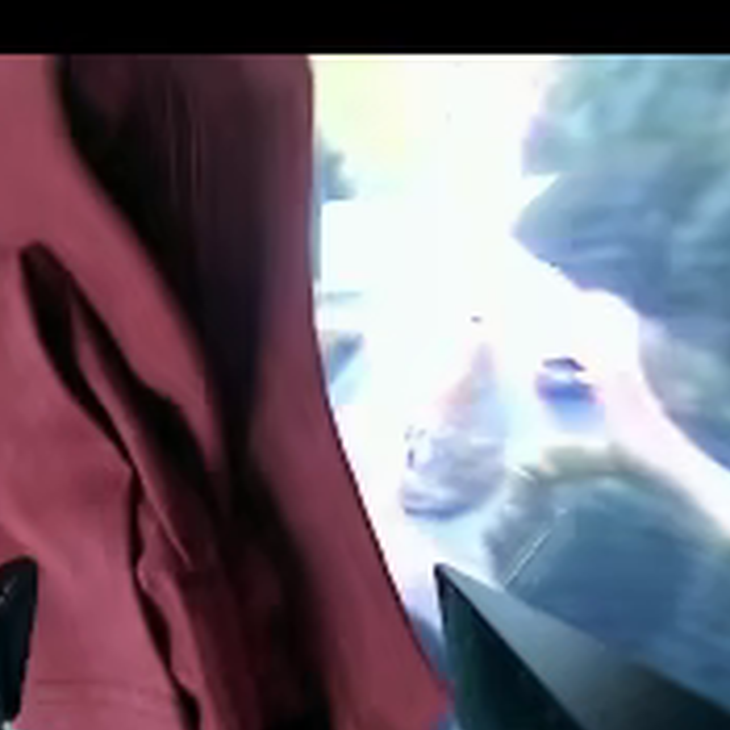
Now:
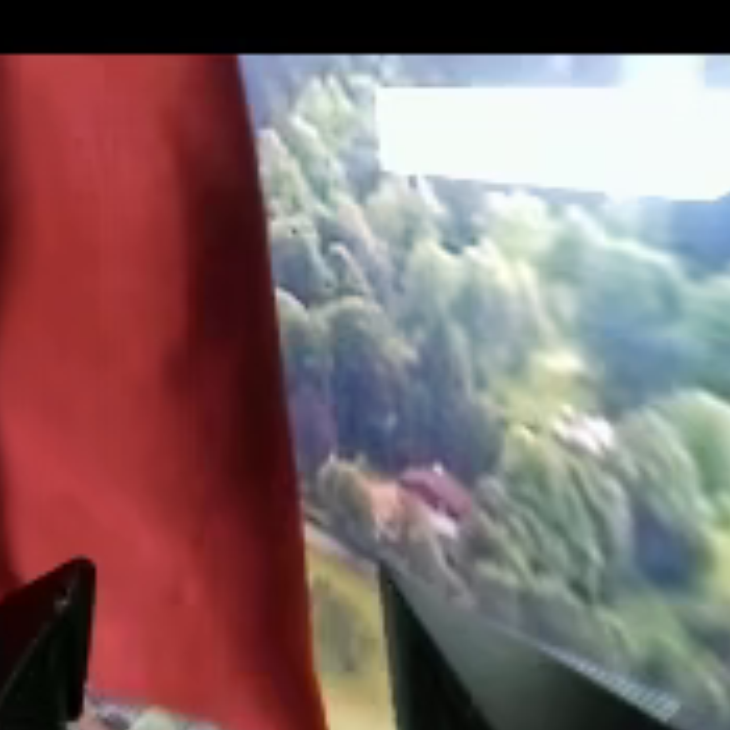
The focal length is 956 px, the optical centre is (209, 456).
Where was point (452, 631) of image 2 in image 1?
on the gripper
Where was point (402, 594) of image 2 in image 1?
on the gripper
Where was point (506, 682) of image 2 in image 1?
on the gripper
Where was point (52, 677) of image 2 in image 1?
on the gripper
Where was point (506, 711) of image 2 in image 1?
on the gripper
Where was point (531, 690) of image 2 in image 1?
on the gripper
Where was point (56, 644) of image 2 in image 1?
on the gripper
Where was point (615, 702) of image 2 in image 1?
on the gripper
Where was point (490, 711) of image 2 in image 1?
on the gripper
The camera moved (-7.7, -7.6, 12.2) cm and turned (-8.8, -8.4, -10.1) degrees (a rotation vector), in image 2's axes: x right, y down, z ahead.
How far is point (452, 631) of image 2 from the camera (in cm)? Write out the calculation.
Match in image 1: it moves with the camera, so can't triangulate
Estimated depth ≈ 13.2 cm
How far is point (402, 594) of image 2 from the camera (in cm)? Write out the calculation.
Match in image 1: it moves with the camera, so can't triangulate
Estimated depth ≈ 14.8 cm
